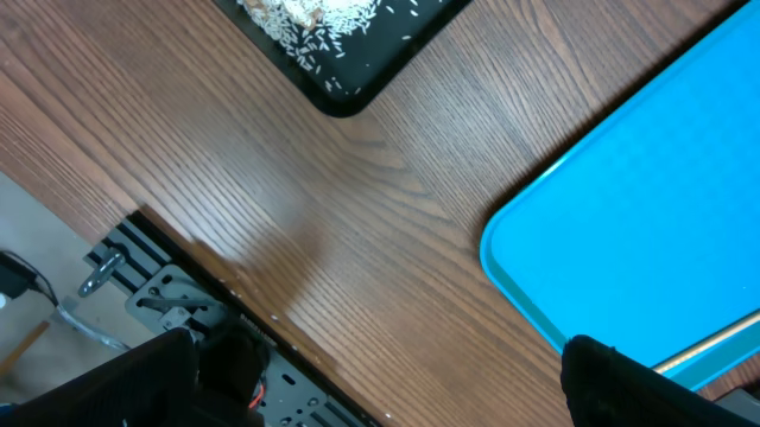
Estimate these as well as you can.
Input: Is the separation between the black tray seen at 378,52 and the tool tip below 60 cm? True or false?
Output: True
